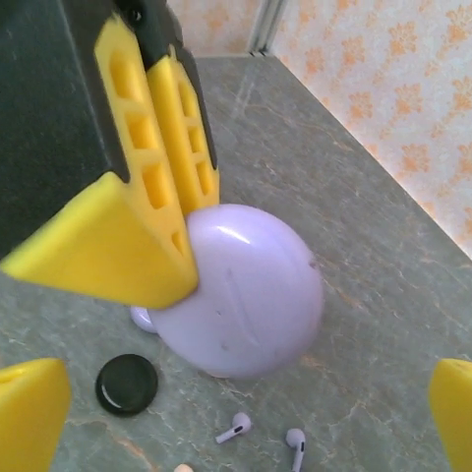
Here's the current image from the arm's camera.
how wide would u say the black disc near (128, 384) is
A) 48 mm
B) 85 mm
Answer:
A
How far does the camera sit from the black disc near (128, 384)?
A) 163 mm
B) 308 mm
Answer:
B
